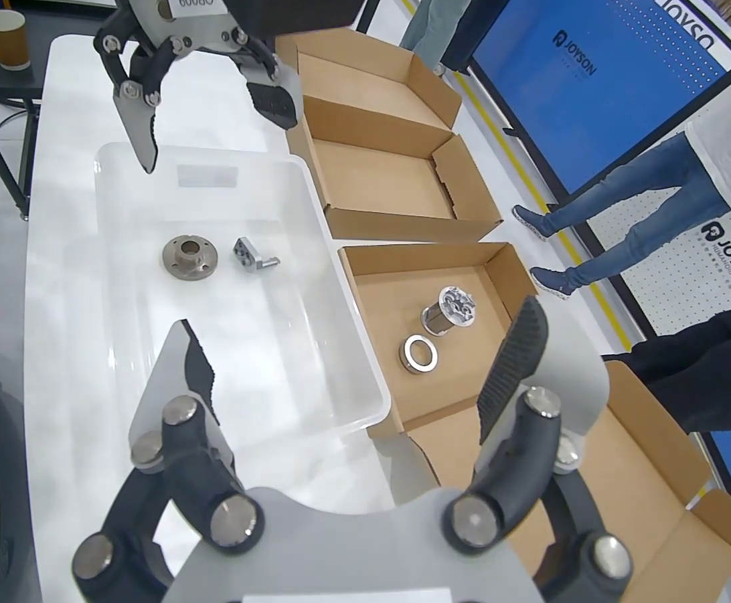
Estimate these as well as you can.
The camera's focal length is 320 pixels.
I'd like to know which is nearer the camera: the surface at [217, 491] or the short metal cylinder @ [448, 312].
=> The surface at [217, 491] is closest.
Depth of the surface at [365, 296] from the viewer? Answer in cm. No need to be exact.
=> 43 cm from the camera.
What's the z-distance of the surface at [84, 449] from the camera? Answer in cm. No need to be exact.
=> Approximately 25 cm.
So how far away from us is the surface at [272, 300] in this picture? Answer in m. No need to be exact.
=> Its depth is about 0.37 m.
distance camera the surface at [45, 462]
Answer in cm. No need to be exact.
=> 24 cm.
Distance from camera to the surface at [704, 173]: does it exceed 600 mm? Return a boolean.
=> true
